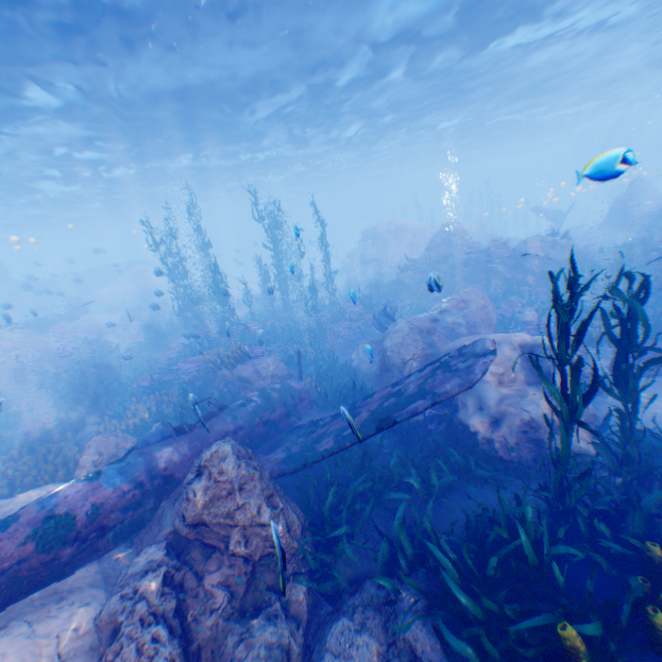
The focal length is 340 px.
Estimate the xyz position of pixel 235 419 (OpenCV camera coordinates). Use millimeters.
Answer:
(-2331, 2154, 8305)

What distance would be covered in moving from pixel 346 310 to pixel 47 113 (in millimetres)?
16652

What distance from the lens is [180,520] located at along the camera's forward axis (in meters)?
5.37

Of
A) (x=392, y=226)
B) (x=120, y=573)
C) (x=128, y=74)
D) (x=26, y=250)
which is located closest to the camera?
(x=120, y=573)

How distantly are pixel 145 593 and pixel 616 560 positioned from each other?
6168mm

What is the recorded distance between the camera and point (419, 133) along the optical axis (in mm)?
31679

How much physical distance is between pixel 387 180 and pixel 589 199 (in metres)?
32.4

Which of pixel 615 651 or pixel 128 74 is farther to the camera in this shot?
pixel 128 74

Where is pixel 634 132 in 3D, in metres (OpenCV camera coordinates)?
(40.65, -26.56, 45.31)

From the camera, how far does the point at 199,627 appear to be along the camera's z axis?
4592 mm

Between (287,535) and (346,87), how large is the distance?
70.4ft

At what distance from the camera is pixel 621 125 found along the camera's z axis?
1802 inches

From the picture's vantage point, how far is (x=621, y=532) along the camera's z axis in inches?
174

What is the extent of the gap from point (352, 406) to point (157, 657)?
5465 mm

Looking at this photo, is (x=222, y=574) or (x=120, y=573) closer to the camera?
(x=222, y=574)

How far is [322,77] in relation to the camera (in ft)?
55.9

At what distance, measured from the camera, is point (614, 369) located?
5.11 meters

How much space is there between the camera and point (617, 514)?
4.67 metres

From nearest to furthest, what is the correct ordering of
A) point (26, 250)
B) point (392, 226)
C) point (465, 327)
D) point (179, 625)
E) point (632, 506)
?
point (179, 625)
point (632, 506)
point (465, 327)
point (392, 226)
point (26, 250)

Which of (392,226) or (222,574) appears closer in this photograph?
(222,574)

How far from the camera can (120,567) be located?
19.7 ft

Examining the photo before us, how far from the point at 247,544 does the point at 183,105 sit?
20.1 meters

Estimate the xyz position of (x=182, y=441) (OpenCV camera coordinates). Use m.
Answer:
(-3.09, 2.30, 7.09)
